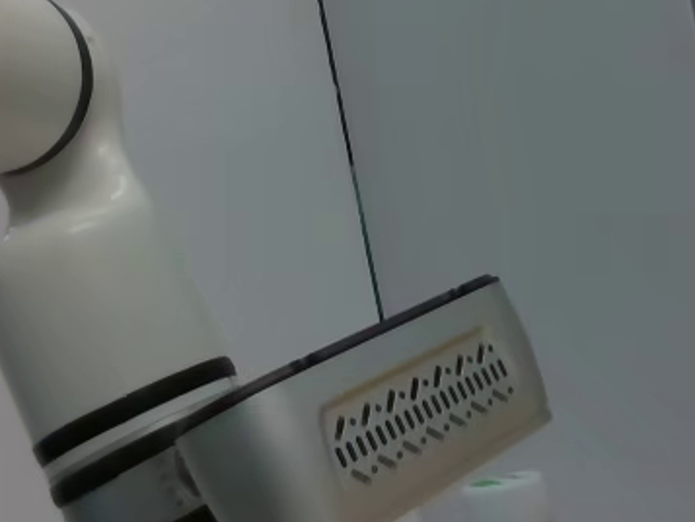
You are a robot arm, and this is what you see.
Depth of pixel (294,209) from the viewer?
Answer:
1.013 m.
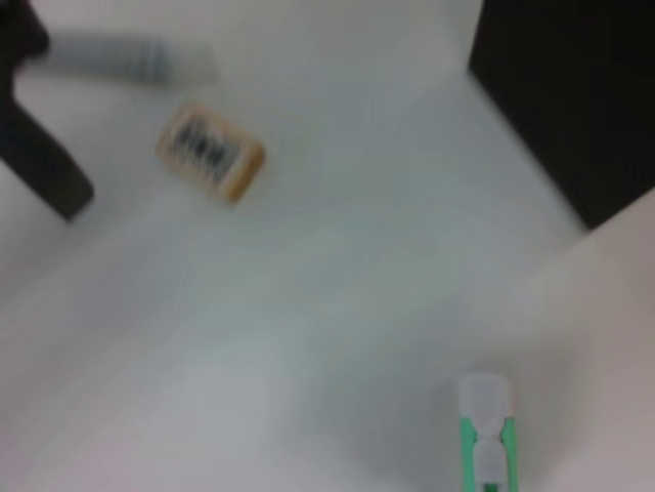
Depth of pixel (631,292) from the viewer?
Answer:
0.205 m.
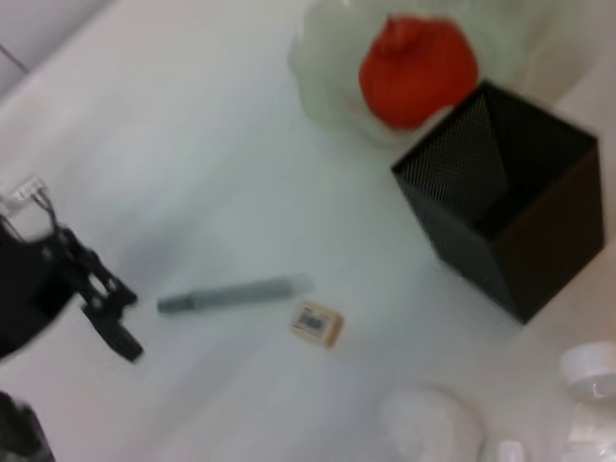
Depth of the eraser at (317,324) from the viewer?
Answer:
0.391 m.
